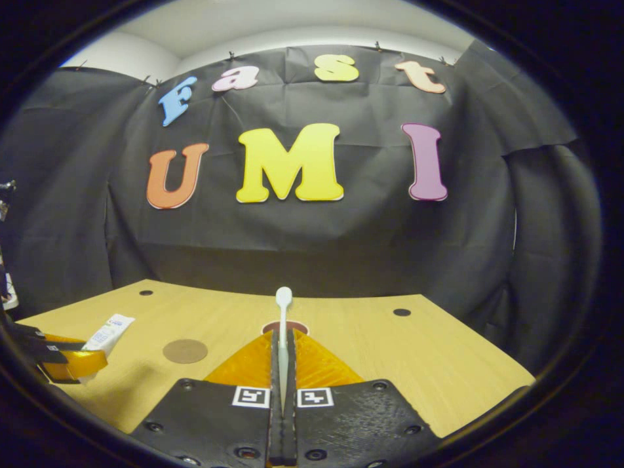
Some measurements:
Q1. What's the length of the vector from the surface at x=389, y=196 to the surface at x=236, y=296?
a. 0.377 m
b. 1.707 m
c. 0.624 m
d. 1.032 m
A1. c

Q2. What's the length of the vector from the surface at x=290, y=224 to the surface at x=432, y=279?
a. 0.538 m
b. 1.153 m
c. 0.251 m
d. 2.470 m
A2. a

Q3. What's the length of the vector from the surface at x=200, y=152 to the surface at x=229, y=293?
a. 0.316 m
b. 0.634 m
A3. b

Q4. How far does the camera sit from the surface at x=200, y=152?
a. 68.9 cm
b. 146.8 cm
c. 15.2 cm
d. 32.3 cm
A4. a

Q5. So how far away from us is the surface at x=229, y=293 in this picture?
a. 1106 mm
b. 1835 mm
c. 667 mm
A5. c

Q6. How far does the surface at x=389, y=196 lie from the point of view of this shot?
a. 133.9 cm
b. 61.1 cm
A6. b

